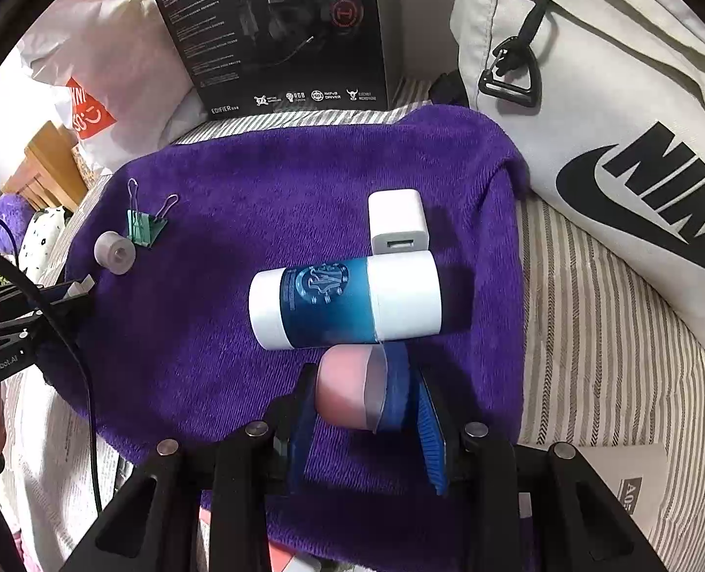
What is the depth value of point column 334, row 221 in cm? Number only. 17.2
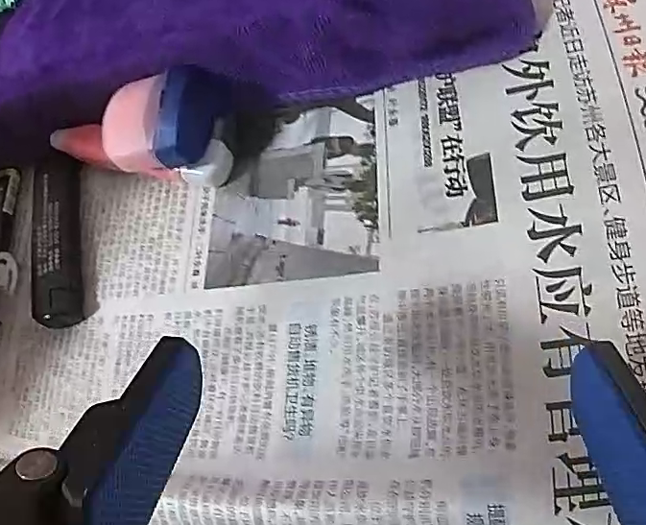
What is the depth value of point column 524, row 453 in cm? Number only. 13.4
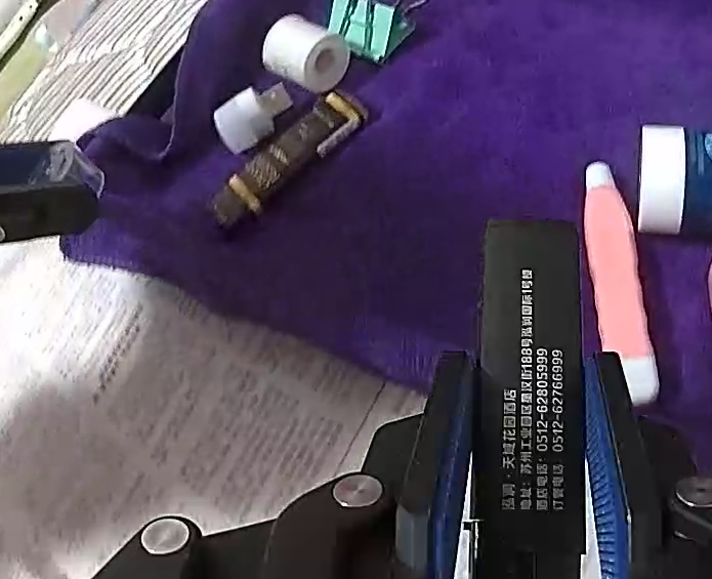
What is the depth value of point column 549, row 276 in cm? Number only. 12.2
